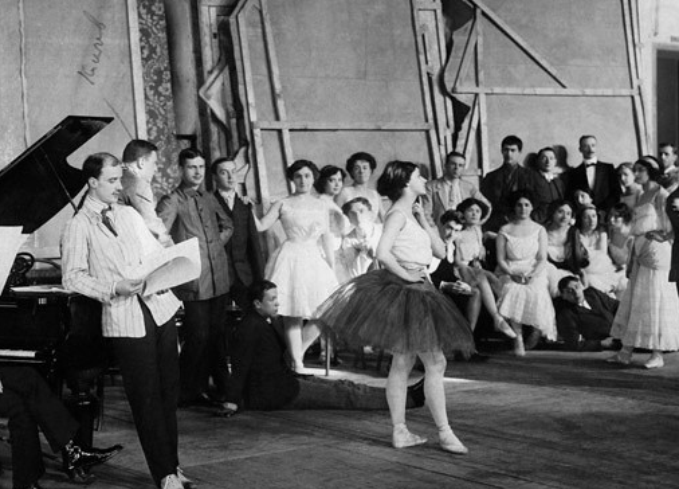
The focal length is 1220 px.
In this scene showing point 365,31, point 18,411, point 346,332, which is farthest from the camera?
point 365,31

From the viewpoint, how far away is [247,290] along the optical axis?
7.58 metres

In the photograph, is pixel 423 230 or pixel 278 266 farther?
pixel 278 266

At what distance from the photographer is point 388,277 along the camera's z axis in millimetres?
5696

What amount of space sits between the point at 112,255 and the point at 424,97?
20.6ft

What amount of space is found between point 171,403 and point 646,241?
449 centimetres

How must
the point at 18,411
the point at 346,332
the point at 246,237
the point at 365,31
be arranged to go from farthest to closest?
1. the point at 365,31
2. the point at 246,237
3. the point at 346,332
4. the point at 18,411

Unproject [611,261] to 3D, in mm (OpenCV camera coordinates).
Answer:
(2176, 133, 9840)

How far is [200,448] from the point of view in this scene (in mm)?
5787

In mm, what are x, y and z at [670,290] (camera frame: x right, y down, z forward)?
(2246, 313, 8362)

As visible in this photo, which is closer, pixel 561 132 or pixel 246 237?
pixel 246 237

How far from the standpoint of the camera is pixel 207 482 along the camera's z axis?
200 inches

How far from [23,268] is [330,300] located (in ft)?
4.87

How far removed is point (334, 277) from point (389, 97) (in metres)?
2.93

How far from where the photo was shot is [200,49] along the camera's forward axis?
31.4 ft

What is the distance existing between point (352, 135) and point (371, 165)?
926 mm

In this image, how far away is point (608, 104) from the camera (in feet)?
38.4

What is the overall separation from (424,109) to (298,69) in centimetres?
130

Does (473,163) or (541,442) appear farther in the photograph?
(473,163)

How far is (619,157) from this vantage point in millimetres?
11650

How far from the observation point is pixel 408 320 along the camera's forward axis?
5510 mm

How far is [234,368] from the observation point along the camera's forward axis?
675 cm

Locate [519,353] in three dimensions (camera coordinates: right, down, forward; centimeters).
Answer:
(134, 81, 913)
